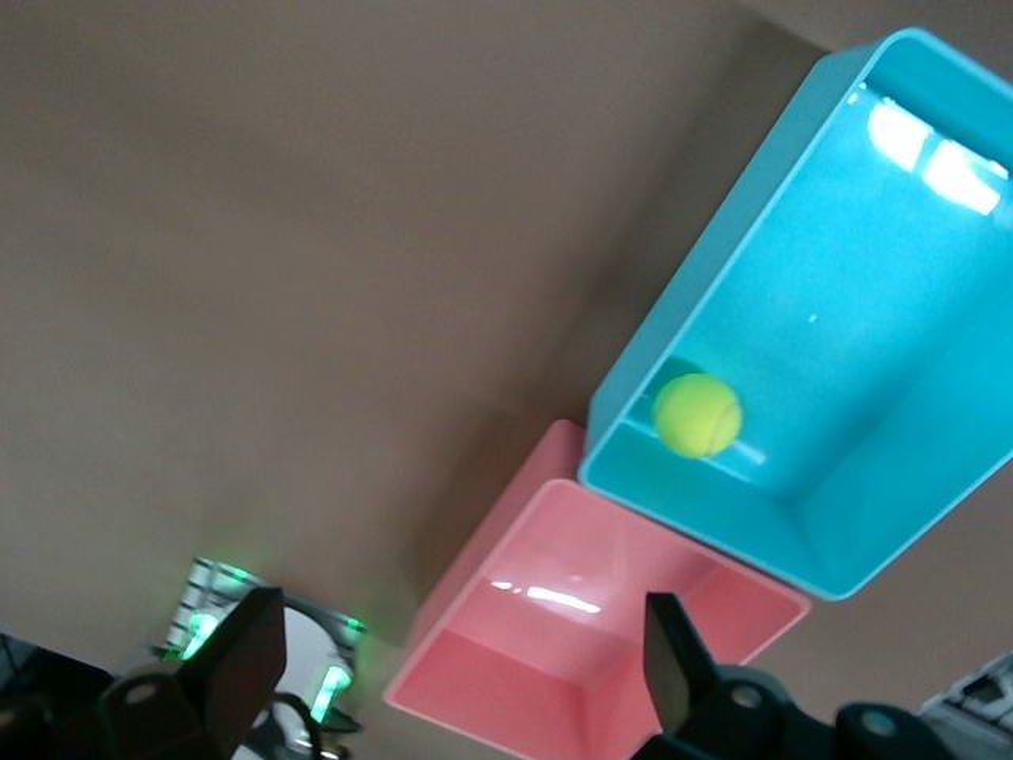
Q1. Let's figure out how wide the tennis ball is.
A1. Something like 67 millimetres.

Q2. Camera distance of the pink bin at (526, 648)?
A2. That's 588 millimetres.

